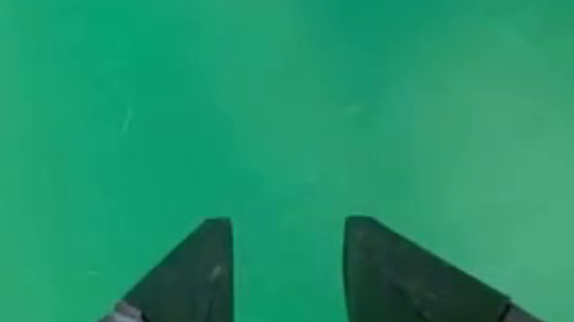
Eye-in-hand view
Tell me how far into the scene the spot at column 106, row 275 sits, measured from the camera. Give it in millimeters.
About 287 millimeters
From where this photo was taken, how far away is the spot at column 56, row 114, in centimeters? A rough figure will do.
About 31 centimeters
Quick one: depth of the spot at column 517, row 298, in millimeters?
About 258 millimeters
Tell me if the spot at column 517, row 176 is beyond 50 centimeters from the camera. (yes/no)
No
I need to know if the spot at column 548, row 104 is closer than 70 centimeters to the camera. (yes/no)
Yes
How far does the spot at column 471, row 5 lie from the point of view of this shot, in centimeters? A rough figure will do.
About 28 centimeters
